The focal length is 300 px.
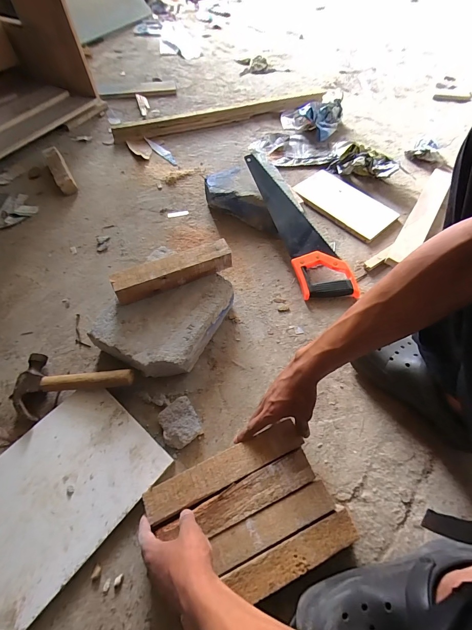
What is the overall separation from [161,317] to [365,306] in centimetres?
36.6

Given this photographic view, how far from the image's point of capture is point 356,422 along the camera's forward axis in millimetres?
536

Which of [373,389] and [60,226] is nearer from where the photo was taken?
[373,389]

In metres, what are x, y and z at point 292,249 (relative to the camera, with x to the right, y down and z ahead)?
(0.131, -0.153, 0.696)

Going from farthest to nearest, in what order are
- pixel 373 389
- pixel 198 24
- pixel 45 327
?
1. pixel 198 24
2. pixel 45 327
3. pixel 373 389

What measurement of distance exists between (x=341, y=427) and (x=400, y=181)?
785mm

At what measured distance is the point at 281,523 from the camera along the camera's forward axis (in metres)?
0.419

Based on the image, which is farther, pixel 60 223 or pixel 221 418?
pixel 60 223

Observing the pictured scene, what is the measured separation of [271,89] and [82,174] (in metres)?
0.898

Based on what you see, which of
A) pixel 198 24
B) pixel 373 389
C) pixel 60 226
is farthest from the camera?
pixel 198 24

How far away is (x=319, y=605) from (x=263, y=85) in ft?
5.296

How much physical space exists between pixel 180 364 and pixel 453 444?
48.5cm

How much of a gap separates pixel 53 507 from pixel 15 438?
0.149 meters

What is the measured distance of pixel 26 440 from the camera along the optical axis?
1.641 feet

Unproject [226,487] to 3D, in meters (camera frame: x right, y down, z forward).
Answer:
(-0.015, 0.255, 0.442)

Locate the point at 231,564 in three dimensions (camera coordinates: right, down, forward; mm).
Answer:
(-6, 331, 396)

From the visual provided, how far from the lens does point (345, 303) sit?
66.4cm

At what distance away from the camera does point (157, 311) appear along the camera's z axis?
1.895ft

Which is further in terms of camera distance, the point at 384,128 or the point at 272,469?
the point at 384,128

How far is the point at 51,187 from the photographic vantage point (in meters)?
0.856

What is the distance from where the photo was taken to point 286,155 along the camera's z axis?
3.219 feet

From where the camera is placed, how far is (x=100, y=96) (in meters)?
1.092

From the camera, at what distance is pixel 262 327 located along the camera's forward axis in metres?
0.643
